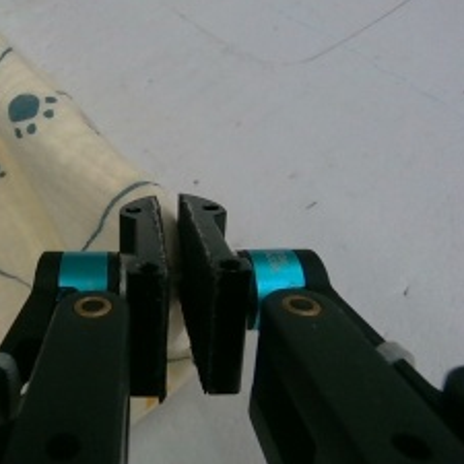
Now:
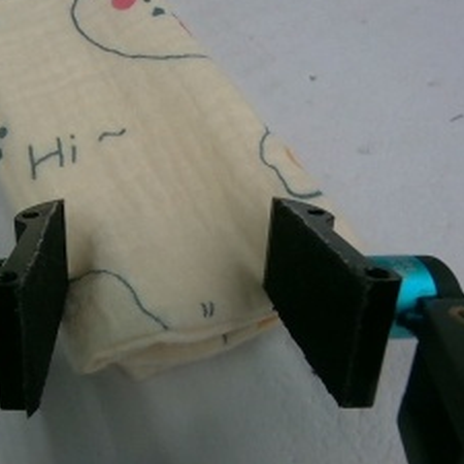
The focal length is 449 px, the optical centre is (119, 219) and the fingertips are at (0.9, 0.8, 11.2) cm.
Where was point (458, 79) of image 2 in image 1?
[313, 169]
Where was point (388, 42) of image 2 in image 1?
[257, 141]
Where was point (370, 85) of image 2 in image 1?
[242, 183]
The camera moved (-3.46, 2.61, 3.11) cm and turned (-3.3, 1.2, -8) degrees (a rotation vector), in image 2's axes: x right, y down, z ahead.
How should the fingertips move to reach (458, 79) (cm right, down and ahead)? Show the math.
Same point in image 1: (313, 169)
Lens distortion: small
Corrected for the turn = (313, 169) rotated by (3.3, -1.2, 8) degrees = (310, 170)
Disparity in x = 310 − 458 = -148 px
Pixels from centre = 310 − 119 = 191 px
Depth = (focal length × move right − pixels from centre × move ahead) ÷ disparity = (449 × (-3.46) − 191 × 3.11) ÷ (-148) = (-1553.54 − 594.01) ÷ (-148) = -2147.55 ÷ (-148) = 14.5 cm
Right of the camera ≈ 11.1 cm
Down from the camera ≈ -4.6 cm
Offset = (right, down, depth) − fingertips = (11.1, -4.6, 14.5) − (0.9, 0.8, 11.2) = (10.2, -5.4, 3.3) cm
Between the fingers? no
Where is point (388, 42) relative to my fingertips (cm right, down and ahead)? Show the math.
Same point in image 1: (257, 141)
Lens distortion: small
Corrected for the turn = (257, 141) rotated by (3.3, -1.2, 8) degrees = (260, 134)
Disparity in x = 260 − 388 = -128 px
Pixels from centre = 260 − 119 = 141 px
Depth = (focal length × move right − pixels from centre × move ahead) ÷ disparity = (449 × (-3.46) − 141 × 3.11) ÷ (-128) = (-1553.54 − 438.51) ÷ (-128) = -1992.05 ÷ (-128) = 15.6 cm
Right of the camera = (x − centre x) × depth ÷ focal length = (388 − 119) × 15.6 ÷ 449 = 9.3 cm
Down from the camera = (y − centre y) × depth ÷ focal length = (42 − 219) × 15.6 ÷ 449 = -6.1 cm
Offset = (right, down, depth) − fingertips = (9.3, -6.1, 15.6) − (0.9, 0.8, 11.2) = (8.4, -6.9, 4.4) cm
Between the fingers? no
